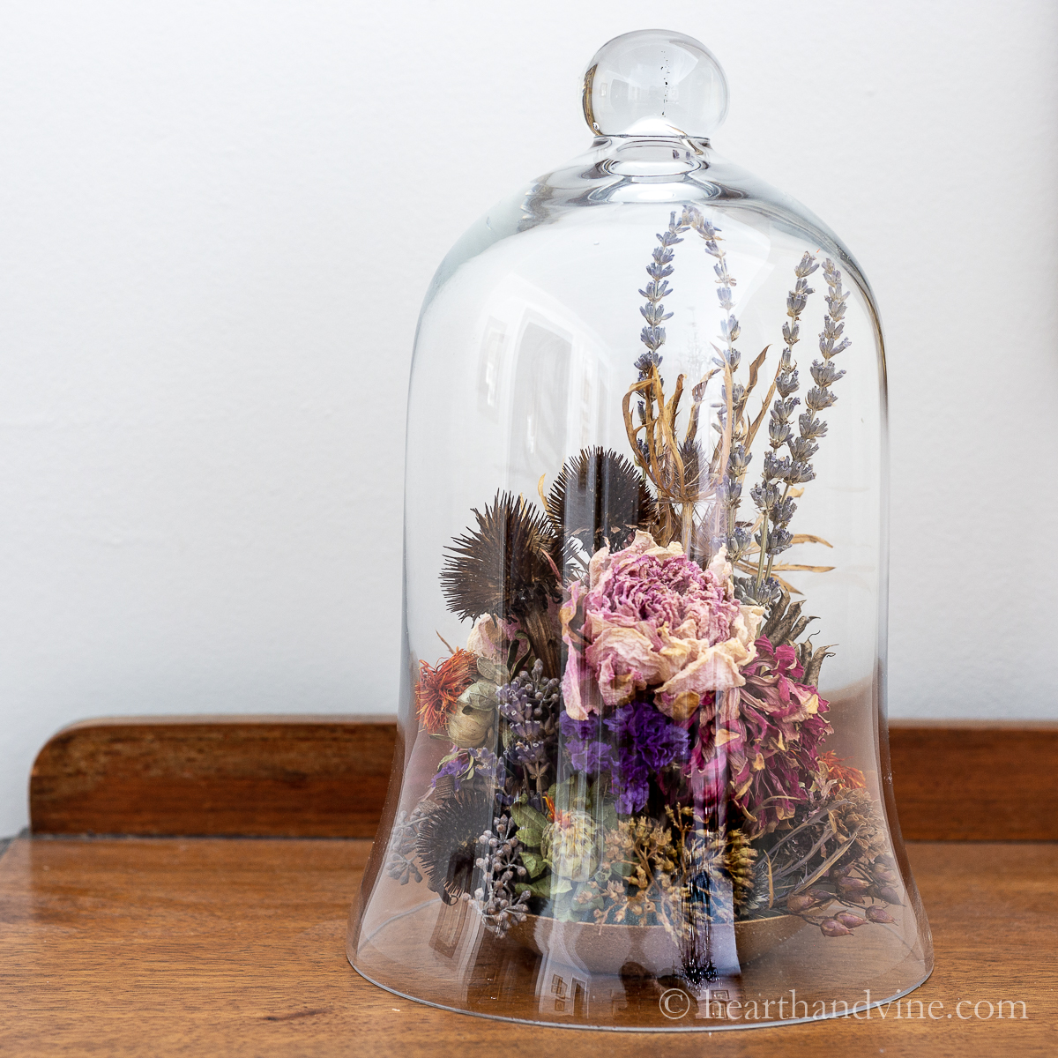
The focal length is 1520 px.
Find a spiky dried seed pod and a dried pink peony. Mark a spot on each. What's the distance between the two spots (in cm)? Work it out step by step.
Spiky dried seed pod: pixel (502, 562), depth ≈ 48.2 cm
Dried pink peony: pixel (652, 629), depth ≈ 45.0 cm
Offset in the image plane ≈ 4.9 cm
Depth offset = 48.2 - 45.0 = 3.2 cm
Distance = sqrt(offset in the image plane^2 + depth offset^2) = sqrt(4.9^2 + 3.2^2) = 5.9 cm
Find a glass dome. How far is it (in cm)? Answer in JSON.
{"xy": [644, 601], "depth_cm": 45.2}
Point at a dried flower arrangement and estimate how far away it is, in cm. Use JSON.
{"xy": [651, 667], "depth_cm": 44.9}
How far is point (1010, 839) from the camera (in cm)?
66.7
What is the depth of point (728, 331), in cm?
48.1
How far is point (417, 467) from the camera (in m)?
0.527
